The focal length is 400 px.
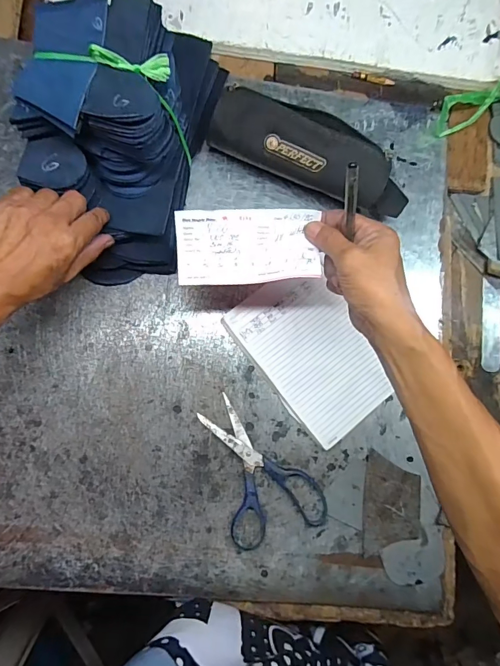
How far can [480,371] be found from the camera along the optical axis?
0.532 metres

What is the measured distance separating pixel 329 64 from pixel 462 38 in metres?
0.183

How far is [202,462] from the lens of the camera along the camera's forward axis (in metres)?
0.460

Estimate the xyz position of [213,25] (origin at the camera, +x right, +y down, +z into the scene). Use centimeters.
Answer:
(-4.7, -39.0, 50.6)

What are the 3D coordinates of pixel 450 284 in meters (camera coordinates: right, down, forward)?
(0.266, -0.064, 0.529)

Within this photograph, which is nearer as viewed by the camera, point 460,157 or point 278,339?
point 278,339

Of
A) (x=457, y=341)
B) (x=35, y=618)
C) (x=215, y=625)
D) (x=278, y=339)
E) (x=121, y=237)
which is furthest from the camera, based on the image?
(x=35, y=618)

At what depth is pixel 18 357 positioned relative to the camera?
453mm

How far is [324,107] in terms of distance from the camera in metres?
0.526

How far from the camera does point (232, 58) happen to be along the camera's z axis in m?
0.522

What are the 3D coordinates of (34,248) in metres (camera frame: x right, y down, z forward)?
(-0.183, -0.072, 0.339)

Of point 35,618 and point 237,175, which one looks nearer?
point 237,175

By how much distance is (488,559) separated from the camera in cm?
30.0

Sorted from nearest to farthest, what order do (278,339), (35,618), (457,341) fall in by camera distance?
(278,339), (457,341), (35,618)

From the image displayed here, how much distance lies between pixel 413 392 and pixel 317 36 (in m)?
0.475

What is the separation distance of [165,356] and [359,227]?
10.13 inches

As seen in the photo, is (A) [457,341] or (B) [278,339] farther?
(A) [457,341]

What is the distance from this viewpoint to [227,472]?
460 millimetres

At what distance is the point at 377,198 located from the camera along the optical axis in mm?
465

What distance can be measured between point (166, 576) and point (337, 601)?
19.4 centimetres

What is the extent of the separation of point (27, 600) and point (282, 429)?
1.100 metres

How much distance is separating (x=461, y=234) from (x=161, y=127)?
42.1 cm

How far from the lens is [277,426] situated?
47.2cm
